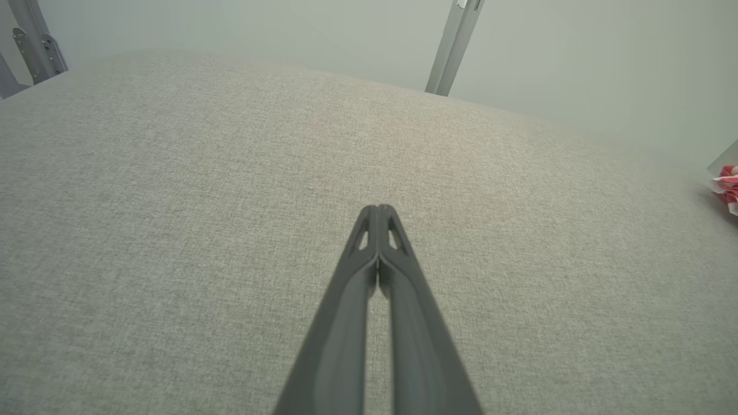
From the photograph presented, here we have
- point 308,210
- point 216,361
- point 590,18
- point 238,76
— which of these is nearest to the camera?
point 216,361

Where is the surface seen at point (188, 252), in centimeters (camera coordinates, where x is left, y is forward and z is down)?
(10.2, 15.8, 2.9)

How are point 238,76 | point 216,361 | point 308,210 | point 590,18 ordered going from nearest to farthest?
point 216,361
point 308,210
point 238,76
point 590,18

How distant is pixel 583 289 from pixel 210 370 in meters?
0.233

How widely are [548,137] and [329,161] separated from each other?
1.001 feet

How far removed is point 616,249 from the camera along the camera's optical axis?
0.229 m

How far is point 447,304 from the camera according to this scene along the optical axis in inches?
6.60

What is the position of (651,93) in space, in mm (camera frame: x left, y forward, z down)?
(-782, 745, -298)

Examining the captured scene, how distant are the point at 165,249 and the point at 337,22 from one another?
0.648 m

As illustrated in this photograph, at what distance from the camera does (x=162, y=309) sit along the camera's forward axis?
0.136 metres

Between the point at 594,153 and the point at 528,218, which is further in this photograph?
the point at 594,153

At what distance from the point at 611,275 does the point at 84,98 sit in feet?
1.521

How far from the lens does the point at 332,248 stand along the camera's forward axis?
0.583ft

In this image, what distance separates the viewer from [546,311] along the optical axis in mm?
177

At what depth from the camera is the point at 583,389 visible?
5.93 inches

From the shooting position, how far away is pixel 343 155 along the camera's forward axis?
24.5 centimetres

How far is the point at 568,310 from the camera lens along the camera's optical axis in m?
0.180

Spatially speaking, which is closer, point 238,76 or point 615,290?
point 615,290

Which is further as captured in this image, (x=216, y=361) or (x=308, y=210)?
(x=308, y=210)

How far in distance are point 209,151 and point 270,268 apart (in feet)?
0.376

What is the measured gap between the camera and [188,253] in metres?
0.157

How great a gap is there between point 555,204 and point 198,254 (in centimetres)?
28.3

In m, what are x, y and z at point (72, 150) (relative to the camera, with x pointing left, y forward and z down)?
(0.212, 0.192, -0.036)
